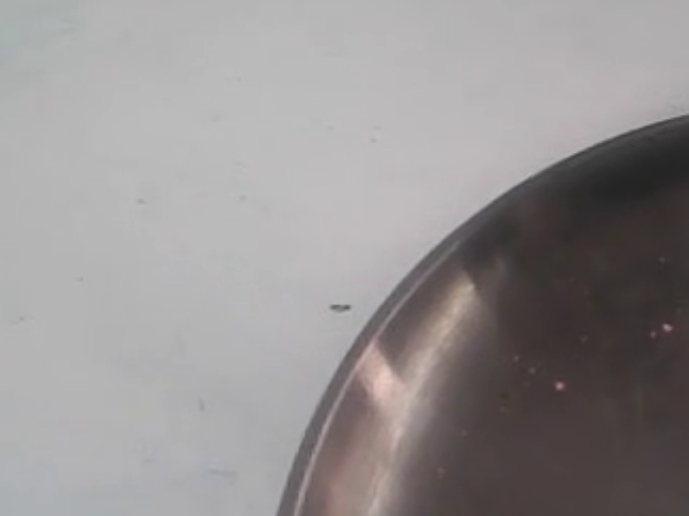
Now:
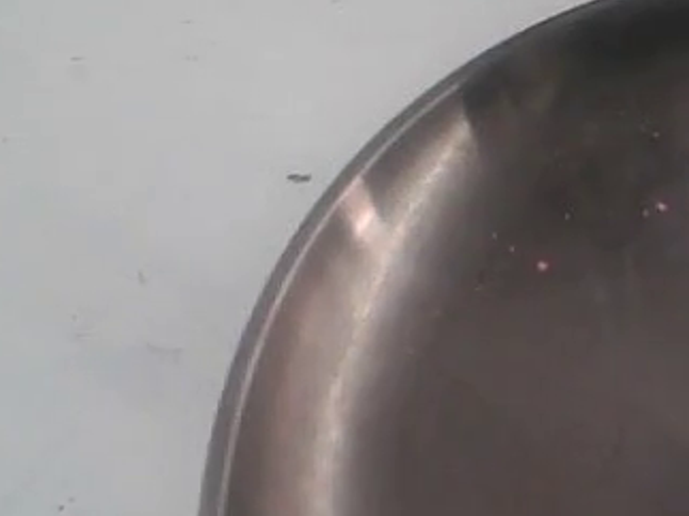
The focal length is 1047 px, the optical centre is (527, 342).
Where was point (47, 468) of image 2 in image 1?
out of view
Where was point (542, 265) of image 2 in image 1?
[560, 385]
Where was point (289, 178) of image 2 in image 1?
[331, 308]
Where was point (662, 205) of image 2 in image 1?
[668, 327]
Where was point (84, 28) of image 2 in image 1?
[150, 174]
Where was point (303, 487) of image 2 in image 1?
out of view
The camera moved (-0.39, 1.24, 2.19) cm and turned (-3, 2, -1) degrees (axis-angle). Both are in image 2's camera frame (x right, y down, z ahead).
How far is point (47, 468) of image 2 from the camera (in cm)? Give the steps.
In image 1: out of view, so can't triangulate
Depth by eye: about 17.2 cm
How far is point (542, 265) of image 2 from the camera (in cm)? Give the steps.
In image 1: (560, 385)
Lens distortion: small
Without the rotation = (560, 385) rotated by (3, -2, 1) degrees = (523, 330)
Parallax in y = 330 - 265 = 65 px
Pixels from centre = 330 - 342 = -12 px
Depth = (focal length * move down - pixels from centre * move ahead) / parallax = (1047 * 1.24 - (-12) * 2.19) / 65 = (1298.28 - (-26.28)) / 65 = 1324.56 / 65 = 20.4 cm
